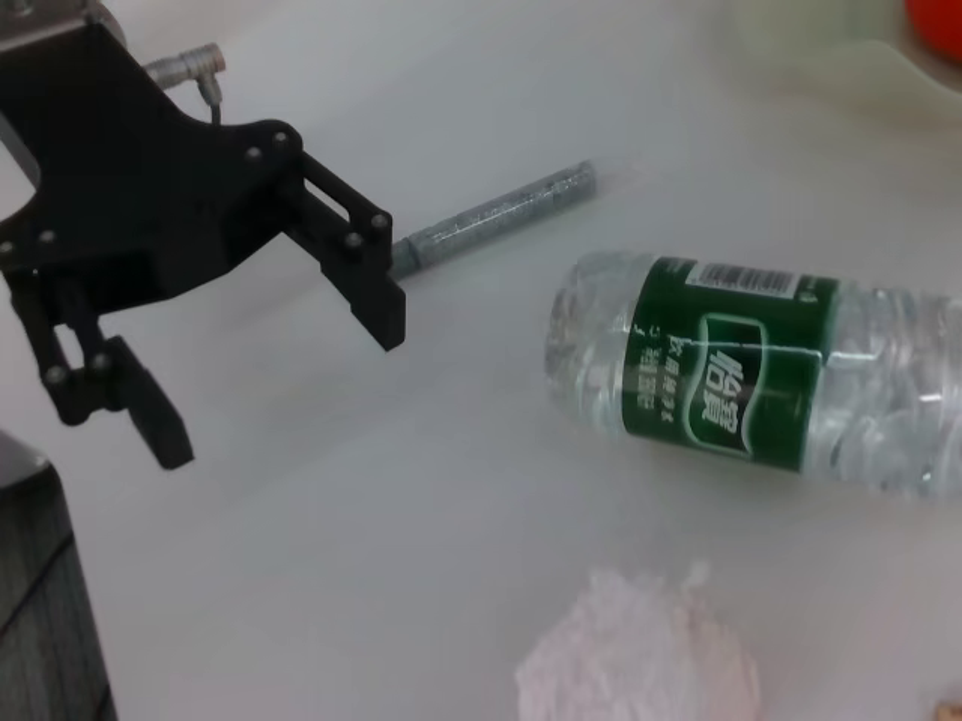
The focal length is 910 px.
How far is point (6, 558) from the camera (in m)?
1.389
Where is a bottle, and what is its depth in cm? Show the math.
Pixel: (813, 376)
Opposite edges: (746, 458), (778, 271)
Span in pixels = sqrt((778 - 746)^2 + (458 - 271)^2) = 190 px
True span: about 5.6 cm
Distance = focal length * true span / span in pixels = 910 * 5.6 / 190 = 26.8 cm
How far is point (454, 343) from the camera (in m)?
0.359
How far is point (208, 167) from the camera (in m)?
0.222
